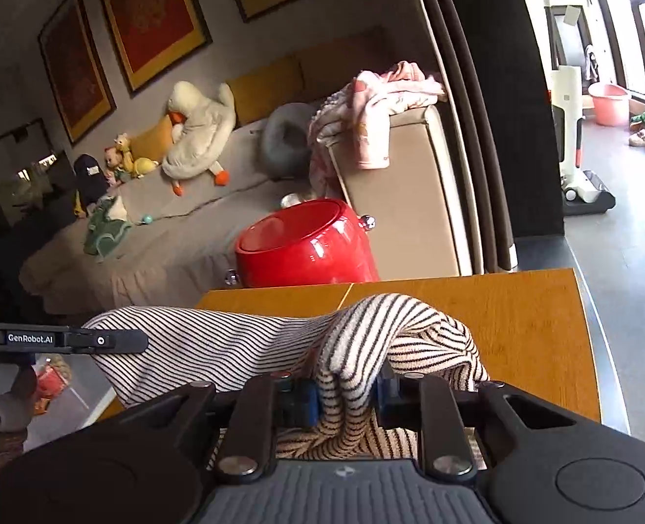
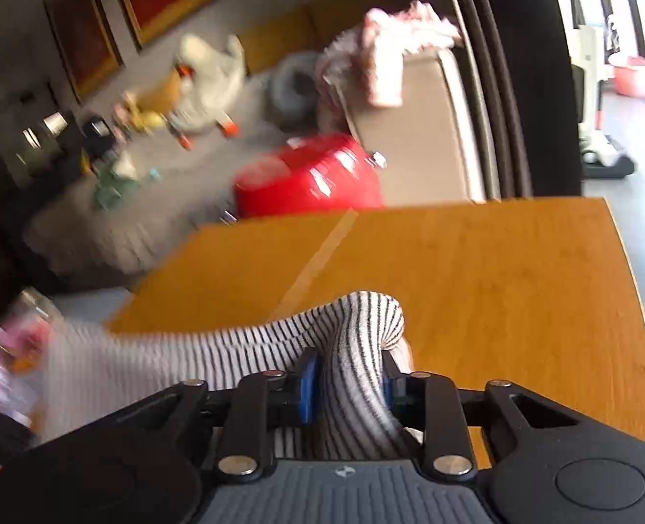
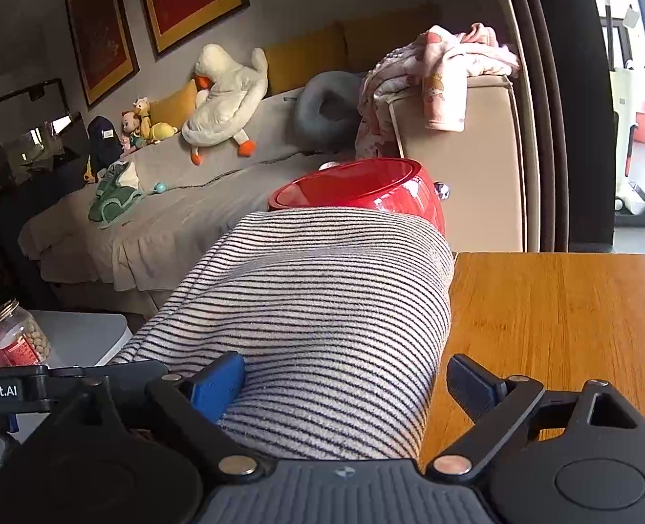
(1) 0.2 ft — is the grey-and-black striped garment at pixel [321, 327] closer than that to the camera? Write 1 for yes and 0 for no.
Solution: 0
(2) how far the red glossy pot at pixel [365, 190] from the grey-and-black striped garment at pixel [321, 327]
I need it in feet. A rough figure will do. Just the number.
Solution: 1
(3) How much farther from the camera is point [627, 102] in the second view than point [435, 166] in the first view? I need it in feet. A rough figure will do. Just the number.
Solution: 4
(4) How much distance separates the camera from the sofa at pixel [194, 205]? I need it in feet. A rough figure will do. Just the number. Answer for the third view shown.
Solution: 4
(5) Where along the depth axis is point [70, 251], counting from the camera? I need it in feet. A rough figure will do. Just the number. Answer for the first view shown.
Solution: 7
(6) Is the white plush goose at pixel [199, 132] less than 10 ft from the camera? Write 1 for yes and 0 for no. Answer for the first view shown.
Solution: 1
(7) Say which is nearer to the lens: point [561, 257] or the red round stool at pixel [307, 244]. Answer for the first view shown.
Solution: red round stool at pixel [307, 244]
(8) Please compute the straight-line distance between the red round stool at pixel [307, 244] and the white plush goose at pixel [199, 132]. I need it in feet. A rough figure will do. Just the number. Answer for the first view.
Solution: 4
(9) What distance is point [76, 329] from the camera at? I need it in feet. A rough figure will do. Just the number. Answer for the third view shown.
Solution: 2
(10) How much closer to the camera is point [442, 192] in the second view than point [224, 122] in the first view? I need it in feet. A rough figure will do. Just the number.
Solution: 3
